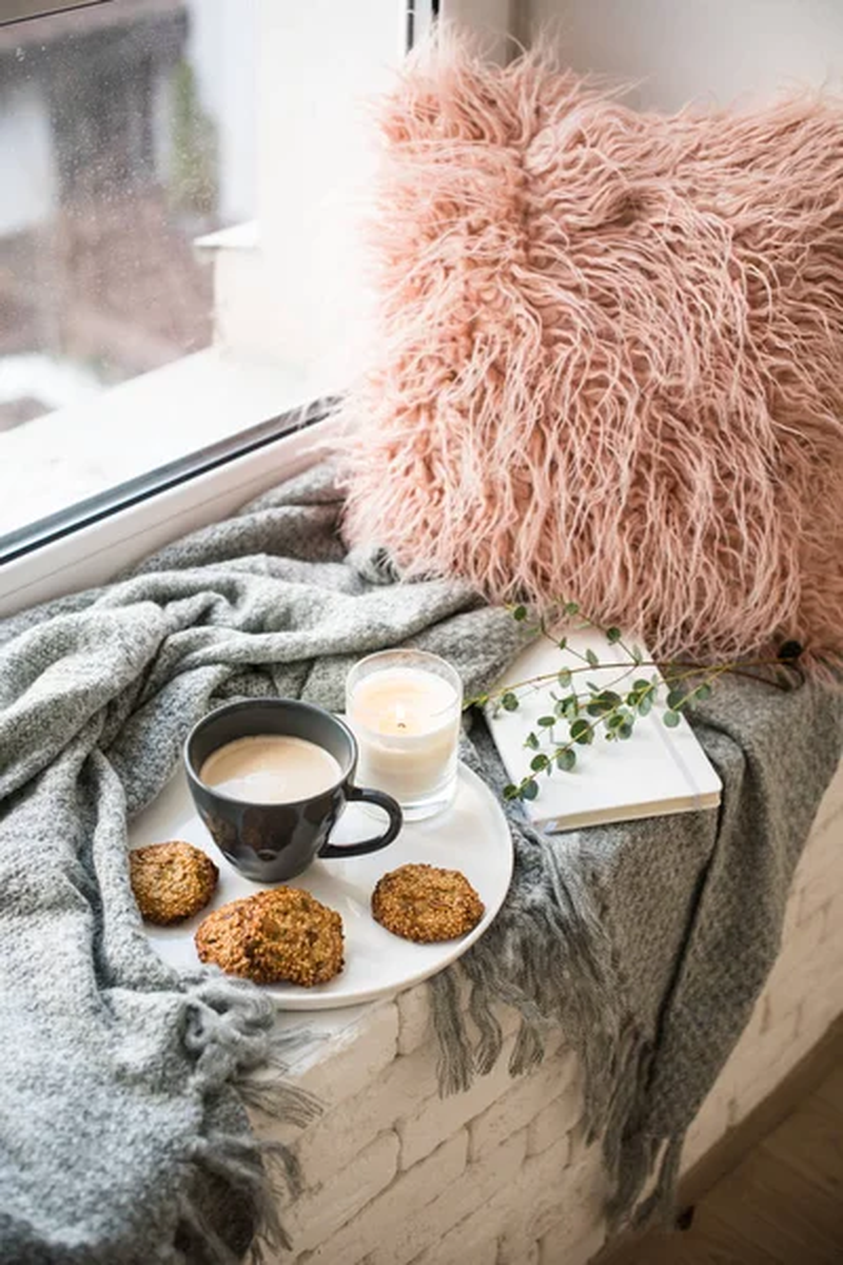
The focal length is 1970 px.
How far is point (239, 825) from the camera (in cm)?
114.0
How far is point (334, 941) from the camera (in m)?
1.152
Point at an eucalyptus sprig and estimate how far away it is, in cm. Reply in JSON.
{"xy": [612, 698], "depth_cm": 132.4}
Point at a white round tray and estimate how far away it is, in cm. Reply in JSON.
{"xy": [353, 888], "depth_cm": 120.9}
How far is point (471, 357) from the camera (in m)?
1.348
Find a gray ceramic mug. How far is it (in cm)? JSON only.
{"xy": [281, 823], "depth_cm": 113.9}
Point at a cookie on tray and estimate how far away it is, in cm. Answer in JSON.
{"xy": [275, 939], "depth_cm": 113.8}
